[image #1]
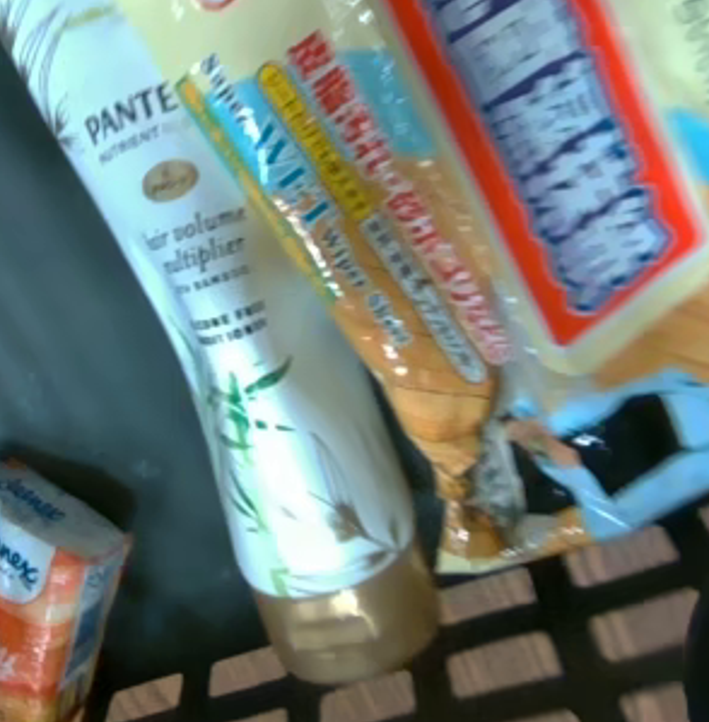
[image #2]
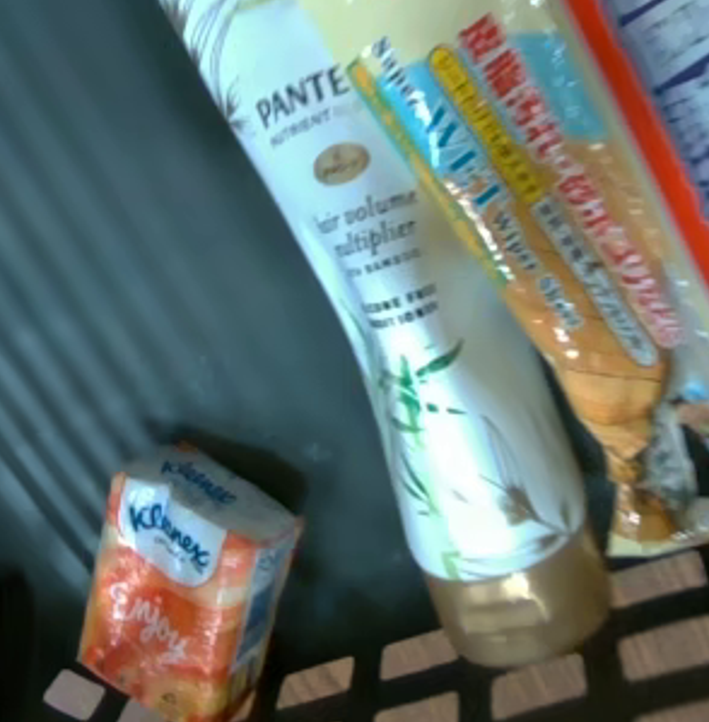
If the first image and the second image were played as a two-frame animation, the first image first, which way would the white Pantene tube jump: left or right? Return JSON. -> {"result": "right"}
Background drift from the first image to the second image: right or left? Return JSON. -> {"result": "right"}
